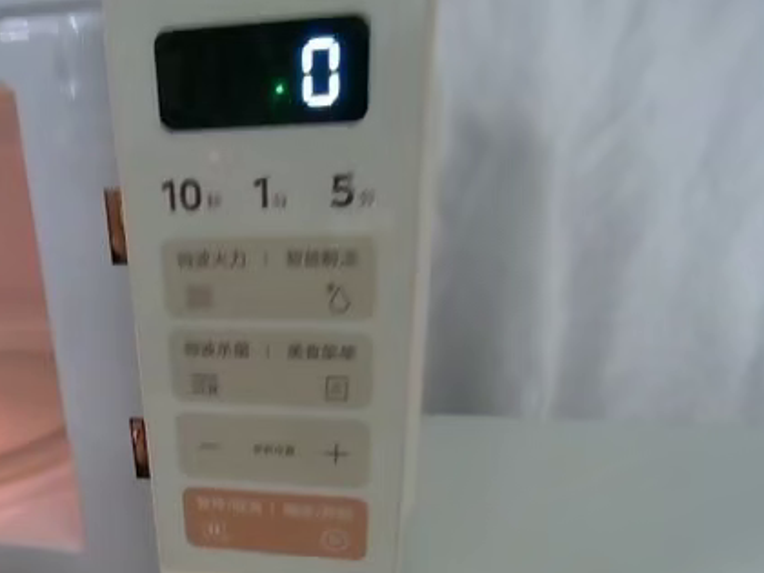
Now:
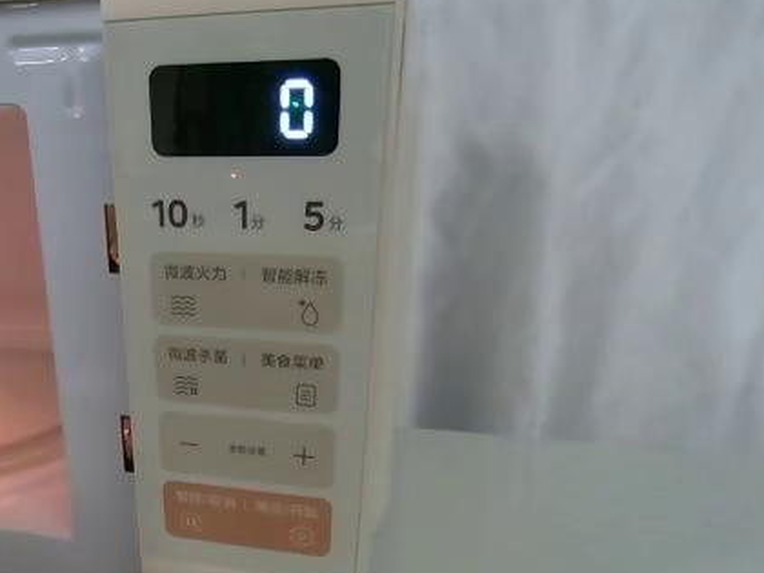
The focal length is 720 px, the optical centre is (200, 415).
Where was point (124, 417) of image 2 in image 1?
[135, 420]
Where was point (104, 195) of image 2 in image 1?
[105, 179]
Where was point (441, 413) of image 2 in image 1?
[444, 400]
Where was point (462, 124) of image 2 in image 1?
[459, 99]
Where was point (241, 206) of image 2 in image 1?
[260, 183]
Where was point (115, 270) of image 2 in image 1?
[119, 260]
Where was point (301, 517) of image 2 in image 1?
[333, 519]
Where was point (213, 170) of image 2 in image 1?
[229, 144]
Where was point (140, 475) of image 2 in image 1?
[157, 482]
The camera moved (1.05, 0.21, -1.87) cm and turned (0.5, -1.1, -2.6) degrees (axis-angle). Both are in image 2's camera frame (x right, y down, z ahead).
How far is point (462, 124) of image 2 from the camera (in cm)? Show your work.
In image 1: (459, 99)
Lens distortion: small
Without the rotation = (459, 99) rotated by (-0.5, 1.1, 2.6) degrees = (488, 117)
Shift in x = 488 - 462 = 26 px
Pixels from centre = 488 - 200 = 288 px
Depth = (focal length · move right - pixels from centre · move ahead) / shift = (720 · 1.05 - 288 · (-1.87)) / 26 = (756 - (-538.56)) / 26 = 1294.56 / 26 = 49.8 cm
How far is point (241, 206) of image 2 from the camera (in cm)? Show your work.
In image 1: (260, 183)
Lens distortion: small
Without the rotation = (260, 183) rotated by (-0.5, 1.1, 2.6) degrees = (284, 193)
Shift in x = 284 - 241 = 43 px
Pixels from centre = 284 - 200 = 84 px
Depth = (focal length · move right - pixels from centre · move ahead) / shift = (720 · 1.05 - 84 · (-1.87)) / 43 = (756 - (-157.08)) / 43 = 913.08 / 43 = 21.2 cm
